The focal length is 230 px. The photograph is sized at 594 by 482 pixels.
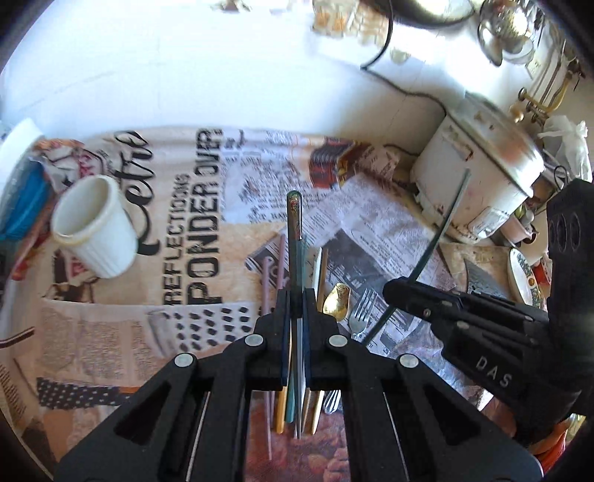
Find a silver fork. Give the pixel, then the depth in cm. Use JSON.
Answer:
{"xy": [360, 311], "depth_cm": 27.2}

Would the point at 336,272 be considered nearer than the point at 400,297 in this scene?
No

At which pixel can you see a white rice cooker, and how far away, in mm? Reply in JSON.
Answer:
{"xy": [479, 178], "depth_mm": 290}

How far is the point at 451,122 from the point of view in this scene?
1.032 ft

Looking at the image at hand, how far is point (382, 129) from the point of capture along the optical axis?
41.4cm

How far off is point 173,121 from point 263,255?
0.884ft

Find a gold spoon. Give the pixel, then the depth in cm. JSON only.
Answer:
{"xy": [338, 304], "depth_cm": 26.3}

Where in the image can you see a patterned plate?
[522,276]

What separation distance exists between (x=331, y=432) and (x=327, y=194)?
347 millimetres

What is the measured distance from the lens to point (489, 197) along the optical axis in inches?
11.46

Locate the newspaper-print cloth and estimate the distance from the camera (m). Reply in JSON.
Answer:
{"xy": [179, 229], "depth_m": 0.271}

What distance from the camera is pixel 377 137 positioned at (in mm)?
430

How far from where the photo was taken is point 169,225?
0.886 ft

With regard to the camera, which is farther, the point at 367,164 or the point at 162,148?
the point at 367,164

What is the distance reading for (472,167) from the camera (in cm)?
29.3

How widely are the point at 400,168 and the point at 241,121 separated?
359 millimetres

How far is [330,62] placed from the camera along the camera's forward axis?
0.920ft

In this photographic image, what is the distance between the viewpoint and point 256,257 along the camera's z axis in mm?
279

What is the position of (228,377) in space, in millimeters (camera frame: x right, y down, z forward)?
(-21, 43, 59)

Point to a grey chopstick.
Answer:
(294, 229)

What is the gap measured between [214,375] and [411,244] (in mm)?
380

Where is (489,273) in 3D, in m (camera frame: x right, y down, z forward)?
(0.423, 0.076, 0.366)
